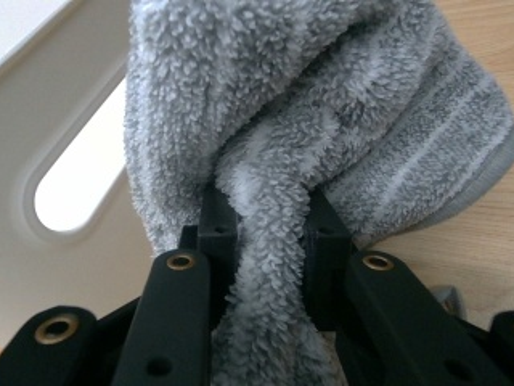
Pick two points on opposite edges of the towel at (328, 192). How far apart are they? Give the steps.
Actual size ≈ 9.7 cm
Edges: (132, 192), (484, 192)
Size in pixels = 484 − 132 = 352 px
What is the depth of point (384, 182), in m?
0.094
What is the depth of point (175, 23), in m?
0.069
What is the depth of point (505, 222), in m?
0.162
